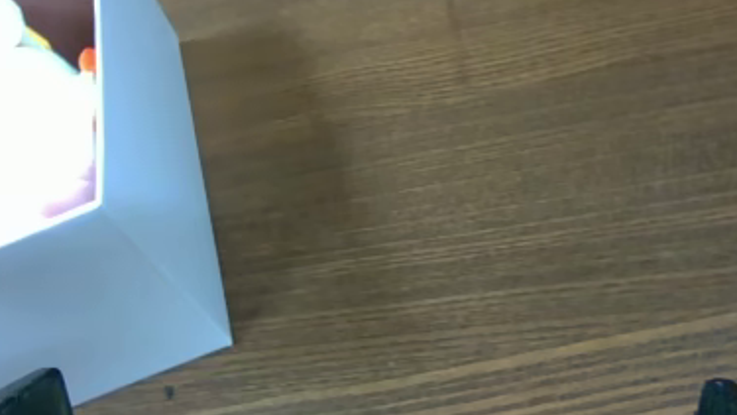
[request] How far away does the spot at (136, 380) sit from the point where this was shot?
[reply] About 24 cm.
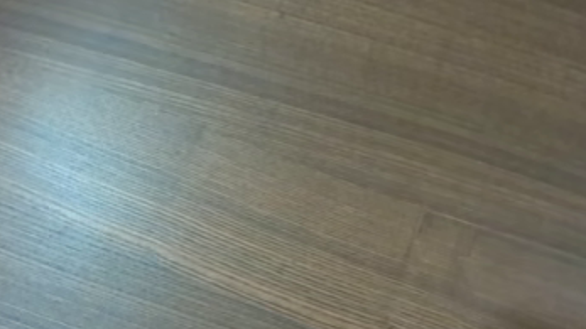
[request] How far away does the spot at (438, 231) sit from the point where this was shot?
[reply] About 38 cm.
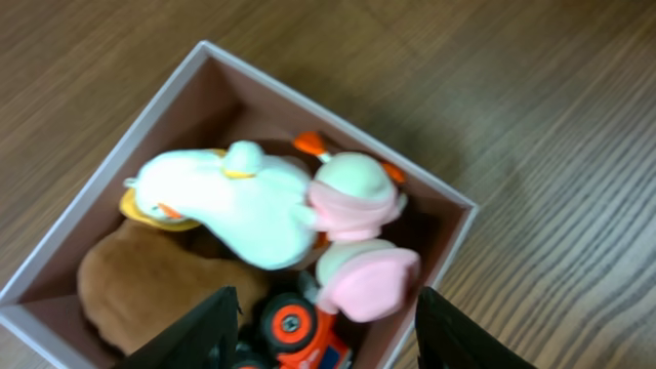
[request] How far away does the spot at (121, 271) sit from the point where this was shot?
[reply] About 19 cm.
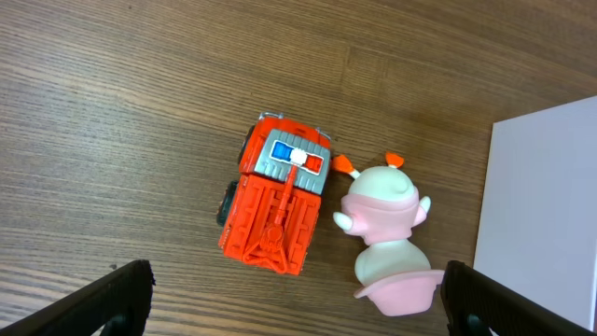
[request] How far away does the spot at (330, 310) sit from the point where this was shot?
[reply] About 24 cm.
